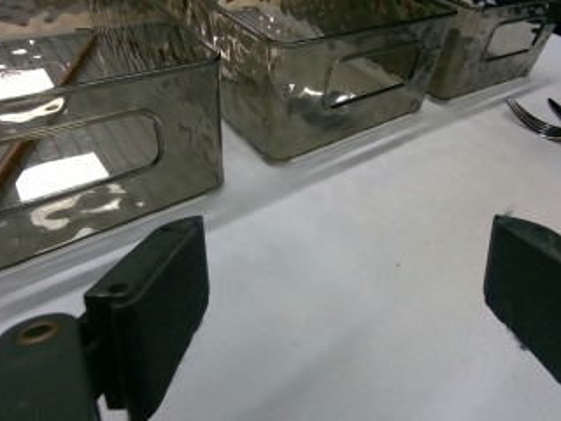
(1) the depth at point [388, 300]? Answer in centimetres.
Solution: 17.3
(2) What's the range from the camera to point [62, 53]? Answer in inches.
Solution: 13.2
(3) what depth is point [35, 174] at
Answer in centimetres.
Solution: 22.3
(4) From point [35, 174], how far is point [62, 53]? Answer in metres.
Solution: 0.164
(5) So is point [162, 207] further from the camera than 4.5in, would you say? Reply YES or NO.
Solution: YES
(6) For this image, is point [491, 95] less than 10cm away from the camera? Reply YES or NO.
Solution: NO
